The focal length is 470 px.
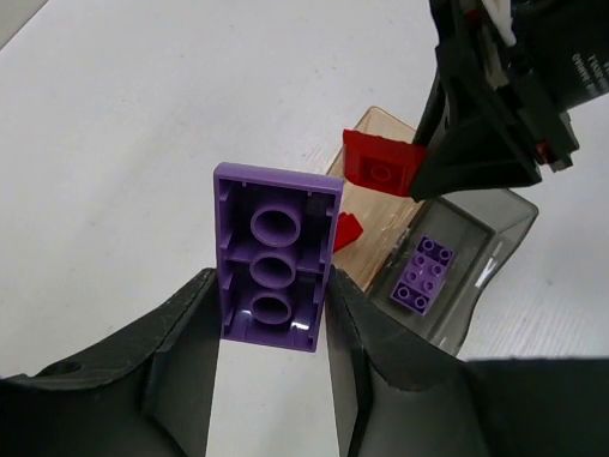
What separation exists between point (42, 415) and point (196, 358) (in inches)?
2.35

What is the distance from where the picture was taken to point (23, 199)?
0.421 m

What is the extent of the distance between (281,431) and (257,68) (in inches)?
13.36

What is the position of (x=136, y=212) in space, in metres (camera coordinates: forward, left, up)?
(0.423, 0.154, 0.014)

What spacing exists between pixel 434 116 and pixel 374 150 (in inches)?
1.65

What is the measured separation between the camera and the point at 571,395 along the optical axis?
0.033 metres

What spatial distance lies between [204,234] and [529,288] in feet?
0.968

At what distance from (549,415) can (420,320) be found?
0.393 meters

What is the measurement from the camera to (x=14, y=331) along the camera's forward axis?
38.8cm

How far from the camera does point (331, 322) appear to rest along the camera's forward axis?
123 mm

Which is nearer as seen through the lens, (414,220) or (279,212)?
(279,212)

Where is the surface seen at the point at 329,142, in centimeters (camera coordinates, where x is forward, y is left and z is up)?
(45.3, -2.3, 8.3)

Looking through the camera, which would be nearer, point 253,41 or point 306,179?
point 306,179

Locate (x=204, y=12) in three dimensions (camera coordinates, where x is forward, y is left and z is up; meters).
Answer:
(0.488, 0.106, 0.227)

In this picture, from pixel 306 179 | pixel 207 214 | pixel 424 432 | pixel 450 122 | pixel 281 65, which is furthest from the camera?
pixel 281 65

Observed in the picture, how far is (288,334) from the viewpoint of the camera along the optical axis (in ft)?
0.482

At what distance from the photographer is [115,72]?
1.519ft

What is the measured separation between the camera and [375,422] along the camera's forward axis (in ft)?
0.204

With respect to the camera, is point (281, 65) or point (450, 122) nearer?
point (450, 122)

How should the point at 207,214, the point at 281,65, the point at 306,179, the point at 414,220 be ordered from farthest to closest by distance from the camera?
the point at 281,65, the point at 207,214, the point at 414,220, the point at 306,179

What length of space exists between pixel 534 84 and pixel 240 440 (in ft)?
1.069

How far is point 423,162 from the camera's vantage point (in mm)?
281

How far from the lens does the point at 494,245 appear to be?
431 millimetres
